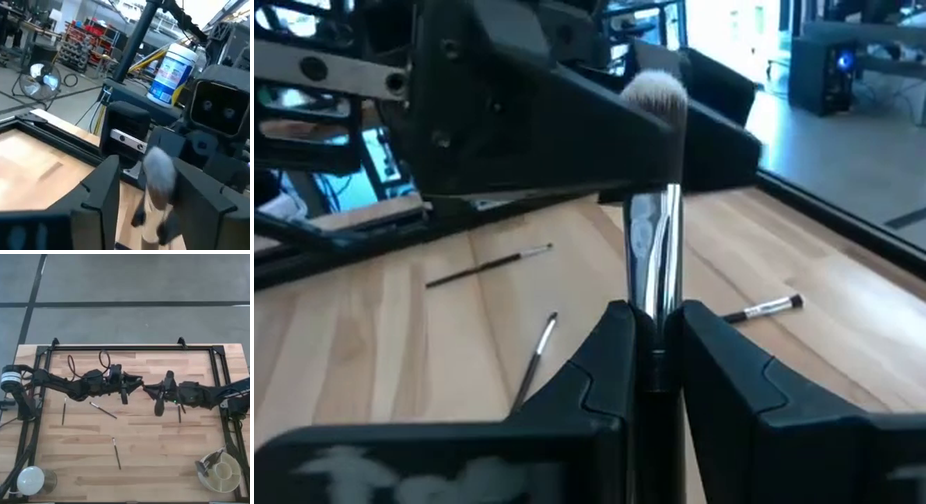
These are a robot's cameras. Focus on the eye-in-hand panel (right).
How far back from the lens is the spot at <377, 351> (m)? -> 0.412 m
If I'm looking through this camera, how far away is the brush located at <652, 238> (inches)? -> 4.3 in
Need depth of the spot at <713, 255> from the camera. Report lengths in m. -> 0.449 m
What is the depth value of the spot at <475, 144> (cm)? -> 12.9 cm
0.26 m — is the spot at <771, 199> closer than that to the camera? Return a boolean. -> false
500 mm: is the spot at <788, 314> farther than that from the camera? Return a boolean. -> false
